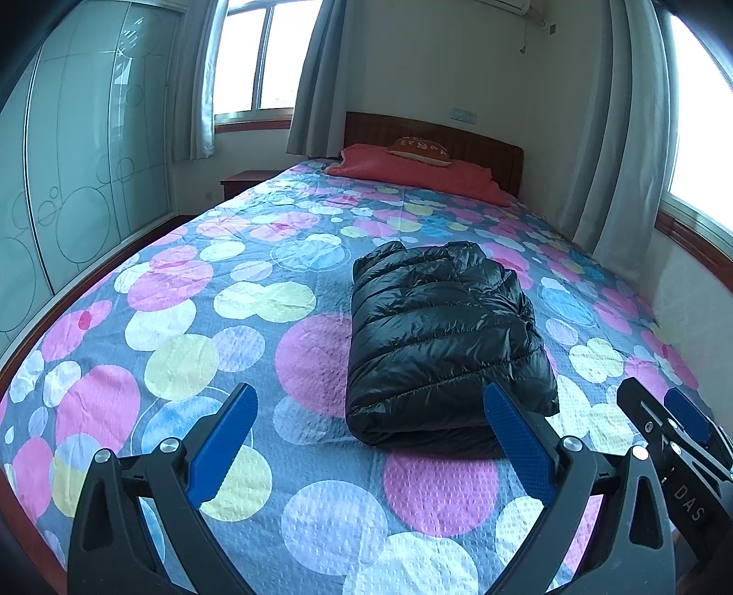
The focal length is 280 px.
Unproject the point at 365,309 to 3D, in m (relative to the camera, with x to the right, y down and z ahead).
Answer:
(-0.005, 0.003, 0.321)

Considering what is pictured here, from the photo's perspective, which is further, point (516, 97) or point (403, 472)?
point (516, 97)

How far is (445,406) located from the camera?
203 mm

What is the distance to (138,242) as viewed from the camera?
1.600m

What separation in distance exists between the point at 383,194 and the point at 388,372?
0.959m

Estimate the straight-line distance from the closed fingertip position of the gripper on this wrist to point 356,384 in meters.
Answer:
0.118

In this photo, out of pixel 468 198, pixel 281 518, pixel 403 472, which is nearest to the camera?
pixel 281 518

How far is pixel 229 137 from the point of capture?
1595 mm

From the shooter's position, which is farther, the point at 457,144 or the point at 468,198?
the point at 457,144

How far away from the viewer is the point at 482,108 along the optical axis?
1385 mm

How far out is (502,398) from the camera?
92 mm

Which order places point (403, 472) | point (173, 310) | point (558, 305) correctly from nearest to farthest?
point (403, 472), point (173, 310), point (558, 305)

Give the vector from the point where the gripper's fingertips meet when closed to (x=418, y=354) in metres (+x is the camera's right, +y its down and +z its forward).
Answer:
(0.041, 0.005, 0.100)

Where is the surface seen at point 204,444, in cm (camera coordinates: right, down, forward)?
(-4.9, 4.1, 6.6)

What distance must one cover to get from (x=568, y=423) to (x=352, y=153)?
1625 mm

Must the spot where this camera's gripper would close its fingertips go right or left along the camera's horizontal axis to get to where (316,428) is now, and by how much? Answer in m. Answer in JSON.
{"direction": "left", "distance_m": 0.052}

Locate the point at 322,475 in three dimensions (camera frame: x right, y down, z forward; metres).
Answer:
(-0.042, 0.149, 0.214)

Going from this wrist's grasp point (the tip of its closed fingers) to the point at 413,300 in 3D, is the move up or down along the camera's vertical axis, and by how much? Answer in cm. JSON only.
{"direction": "up", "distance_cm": 4.2}

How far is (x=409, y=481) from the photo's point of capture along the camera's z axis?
218mm

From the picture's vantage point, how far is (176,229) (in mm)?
587

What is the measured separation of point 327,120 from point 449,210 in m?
1.062

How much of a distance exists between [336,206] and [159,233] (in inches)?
76.25

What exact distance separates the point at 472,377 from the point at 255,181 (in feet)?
5.625

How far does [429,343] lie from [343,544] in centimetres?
18.6

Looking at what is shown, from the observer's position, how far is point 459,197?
4.011 feet

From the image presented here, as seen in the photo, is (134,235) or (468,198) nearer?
(468,198)

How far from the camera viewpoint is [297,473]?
0.211 m
